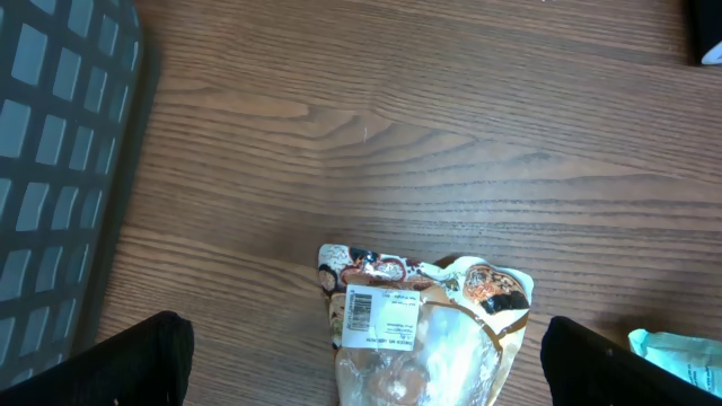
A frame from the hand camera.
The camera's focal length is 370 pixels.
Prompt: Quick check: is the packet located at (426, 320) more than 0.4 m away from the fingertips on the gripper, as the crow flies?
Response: No.

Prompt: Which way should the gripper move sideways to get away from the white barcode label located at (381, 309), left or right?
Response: Left.

